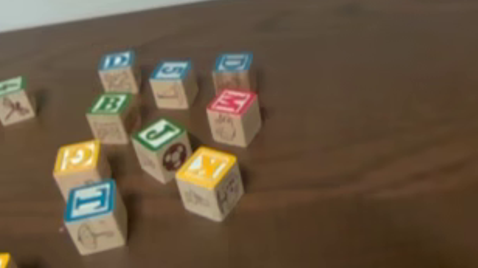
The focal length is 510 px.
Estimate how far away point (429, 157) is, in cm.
33.7
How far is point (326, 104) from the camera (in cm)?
40.5
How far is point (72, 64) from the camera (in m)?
0.54
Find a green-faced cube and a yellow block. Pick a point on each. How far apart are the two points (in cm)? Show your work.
Green-faced cube: at (163, 147), depth ≈ 34.6 cm
Yellow block: at (211, 163), depth ≈ 32.2 cm
Offset in the image plane ≈ 3.5 cm
Depth offset = 34.6 - 32.2 = 2.4 cm
Distance = sqrt(offset in the image plane^2 + depth offset^2) = sqrt(3.5^2 + 2.4^2) = 4.2 cm
